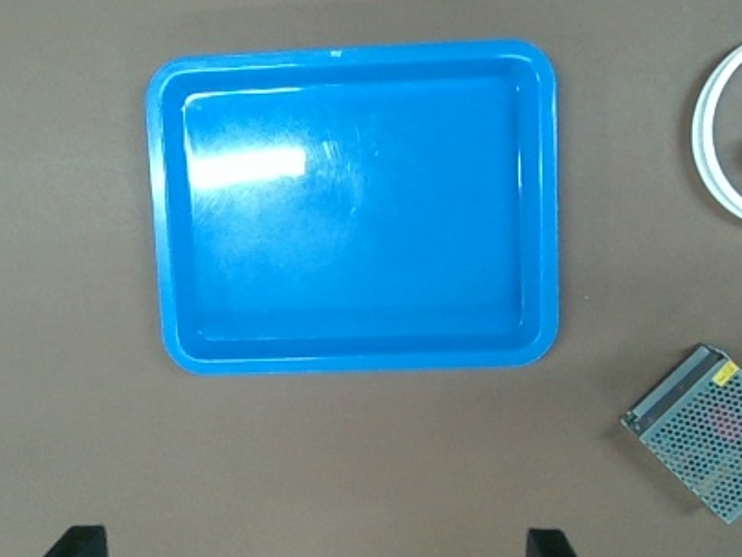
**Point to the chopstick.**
There isn't a chopstick in this view.

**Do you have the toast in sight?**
No.

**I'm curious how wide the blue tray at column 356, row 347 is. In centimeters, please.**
It measures about 33.3cm.

